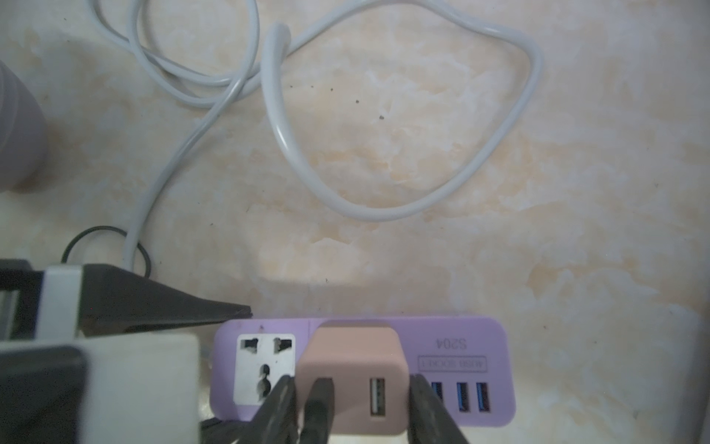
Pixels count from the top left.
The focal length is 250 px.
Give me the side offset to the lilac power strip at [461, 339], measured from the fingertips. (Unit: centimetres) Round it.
5 centimetres right, roughly.

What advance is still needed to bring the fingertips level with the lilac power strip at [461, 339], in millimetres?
21 millimetres.

